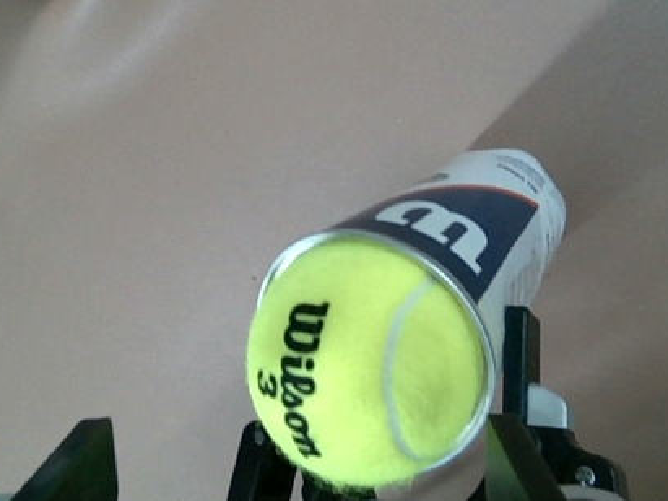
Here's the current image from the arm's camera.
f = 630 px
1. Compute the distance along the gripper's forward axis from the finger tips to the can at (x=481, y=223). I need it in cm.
5.5 cm
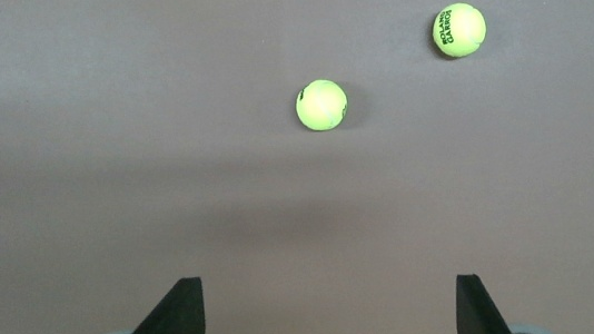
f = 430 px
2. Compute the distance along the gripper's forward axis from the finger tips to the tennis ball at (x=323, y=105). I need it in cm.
40.1 cm
